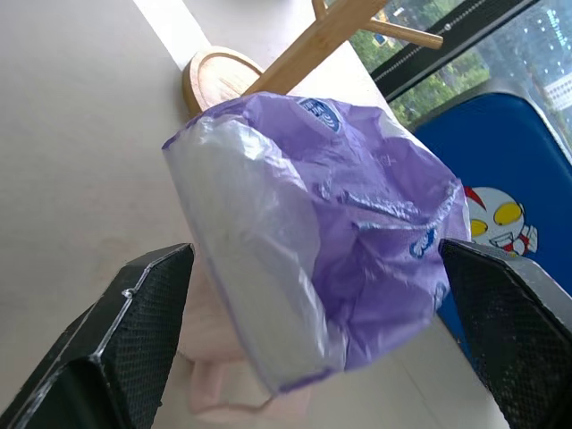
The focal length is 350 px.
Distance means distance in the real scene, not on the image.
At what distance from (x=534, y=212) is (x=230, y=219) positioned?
322 mm

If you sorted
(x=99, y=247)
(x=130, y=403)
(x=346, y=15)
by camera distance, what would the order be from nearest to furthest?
(x=130, y=403) < (x=99, y=247) < (x=346, y=15)

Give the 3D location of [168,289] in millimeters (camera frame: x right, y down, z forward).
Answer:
(-27, 18, 84)

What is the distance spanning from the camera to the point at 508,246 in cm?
33.2

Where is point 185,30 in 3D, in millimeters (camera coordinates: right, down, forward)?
(-85, -163, 310)

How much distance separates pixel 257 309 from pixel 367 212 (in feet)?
0.135

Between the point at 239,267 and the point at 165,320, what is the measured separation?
0.075 ft

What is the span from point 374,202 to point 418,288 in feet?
0.094

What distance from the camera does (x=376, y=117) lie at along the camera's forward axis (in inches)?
5.62

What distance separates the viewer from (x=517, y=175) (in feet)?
1.004

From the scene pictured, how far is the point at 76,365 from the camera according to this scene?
0.057m

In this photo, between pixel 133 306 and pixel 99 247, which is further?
pixel 99 247

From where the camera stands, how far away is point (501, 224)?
329 mm

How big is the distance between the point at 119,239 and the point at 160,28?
19.5 cm

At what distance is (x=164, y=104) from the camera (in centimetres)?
26.3

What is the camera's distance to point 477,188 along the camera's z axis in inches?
12.88

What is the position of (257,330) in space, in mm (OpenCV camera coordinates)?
(-6, 30, 93)

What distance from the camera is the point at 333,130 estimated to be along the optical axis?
0.124 m

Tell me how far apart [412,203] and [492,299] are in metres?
0.047

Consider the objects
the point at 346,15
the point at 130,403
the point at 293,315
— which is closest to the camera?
the point at 130,403

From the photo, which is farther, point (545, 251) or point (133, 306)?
point (545, 251)

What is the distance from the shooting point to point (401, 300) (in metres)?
0.107

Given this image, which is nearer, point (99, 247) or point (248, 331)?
point (248, 331)
